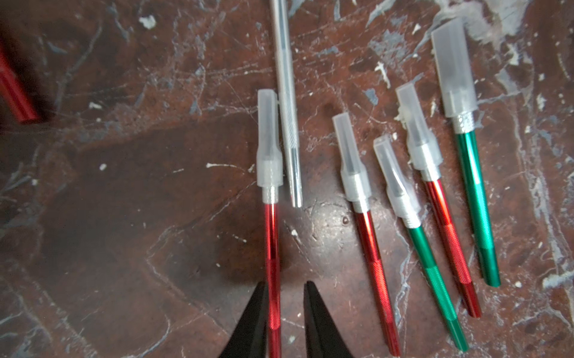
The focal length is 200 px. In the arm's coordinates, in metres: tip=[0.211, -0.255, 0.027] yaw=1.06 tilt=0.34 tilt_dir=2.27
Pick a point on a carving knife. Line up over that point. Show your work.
Carving knife: pixel (271, 248)
Going straight down, the gripper lands at: (282, 272)
Gap right in the image ≈ -0.006 m
Gap up in the image ≈ 0.015 m
Image right, in the arm's axes = (cos(yaw), sin(yaw)) = (cos(1.06), sin(1.06)) = (0.489, 0.872)
Image up, in the arm's axes = (-sin(yaw), cos(yaw)) = (-0.872, 0.489)
Move = gap right × image right + gap up × image up = -0.006 × (0.489, 0.872) + 0.015 × (-0.872, 0.489) = (-0.016, 0.002) m
New position = tip + move = (0.211, -0.255) + (-0.016, 0.002) = (0.195, -0.253) m
Length of the move = √((-0.016)² + 0.002²) = 0.016 m
Lined up already (within 0.02 m)? 0.016 < 0.02, so yes
